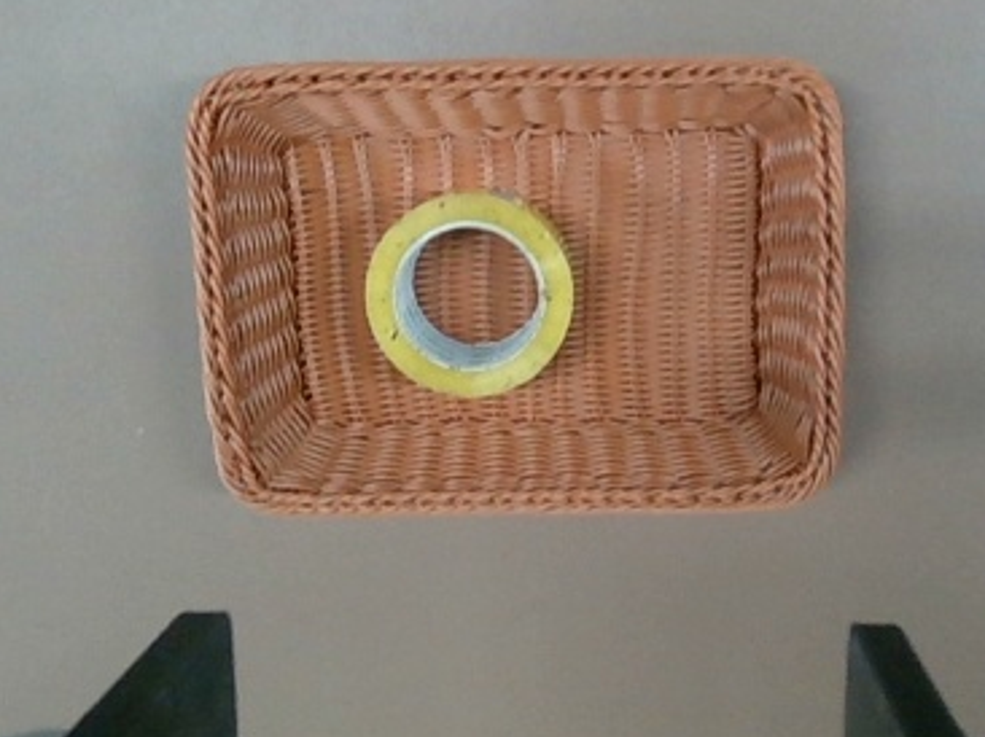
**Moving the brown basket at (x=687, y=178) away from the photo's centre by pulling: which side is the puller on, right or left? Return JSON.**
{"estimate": "right"}

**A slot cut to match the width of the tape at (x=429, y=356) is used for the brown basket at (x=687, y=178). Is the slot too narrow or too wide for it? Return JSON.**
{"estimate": "too narrow"}

